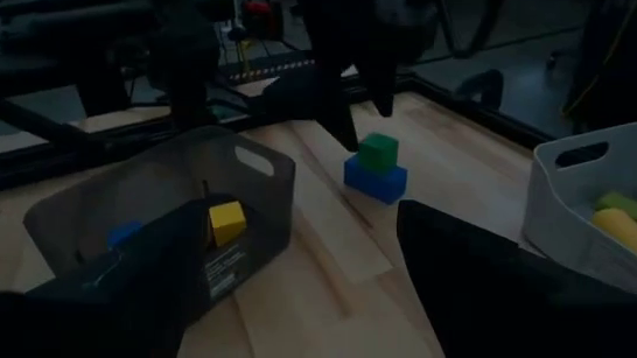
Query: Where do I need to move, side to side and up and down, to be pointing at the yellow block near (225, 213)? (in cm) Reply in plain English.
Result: Shift 5.0cm left and 11.9cm down.
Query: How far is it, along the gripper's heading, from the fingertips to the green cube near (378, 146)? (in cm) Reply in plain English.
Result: Something like 25.9cm.
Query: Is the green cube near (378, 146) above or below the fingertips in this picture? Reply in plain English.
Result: The green cube near (378, 146) appears above the fingertips in the picture.
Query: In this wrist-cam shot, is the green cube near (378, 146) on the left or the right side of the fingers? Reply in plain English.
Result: For the green cube near (378, 146), it's right.
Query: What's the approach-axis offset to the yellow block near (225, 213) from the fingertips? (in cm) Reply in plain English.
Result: Close to 20.3cm.
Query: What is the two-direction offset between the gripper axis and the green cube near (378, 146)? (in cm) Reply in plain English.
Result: Shift 9.8cm right and 7.4cm down.
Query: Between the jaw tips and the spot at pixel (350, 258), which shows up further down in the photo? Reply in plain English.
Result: In the photo, the spot at pixel (350, 258) appears further down.
